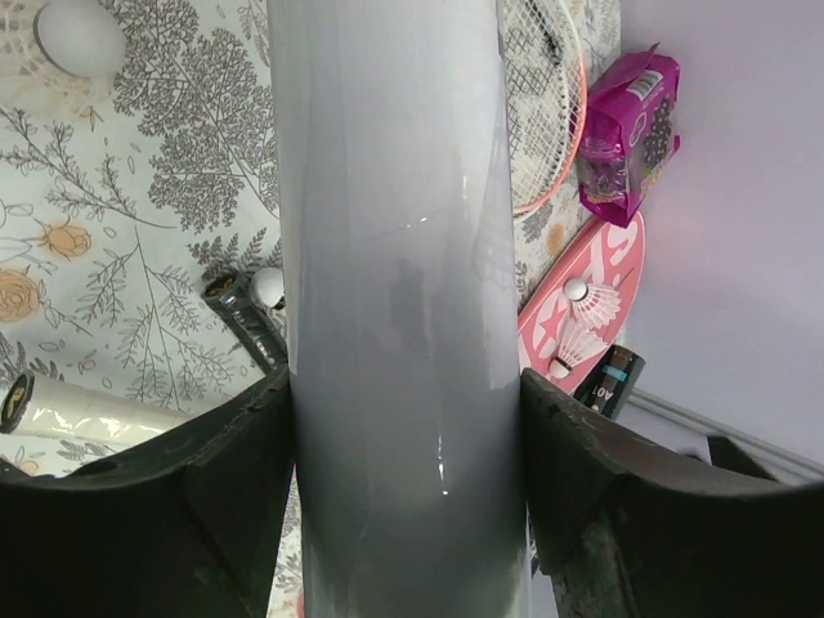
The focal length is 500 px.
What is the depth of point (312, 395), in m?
0.119
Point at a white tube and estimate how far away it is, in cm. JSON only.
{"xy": [393, 161], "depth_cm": 10.8}
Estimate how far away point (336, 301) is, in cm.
11.2
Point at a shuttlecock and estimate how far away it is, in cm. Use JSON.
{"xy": [596, 303], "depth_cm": 64.4}
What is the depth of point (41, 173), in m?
0.245
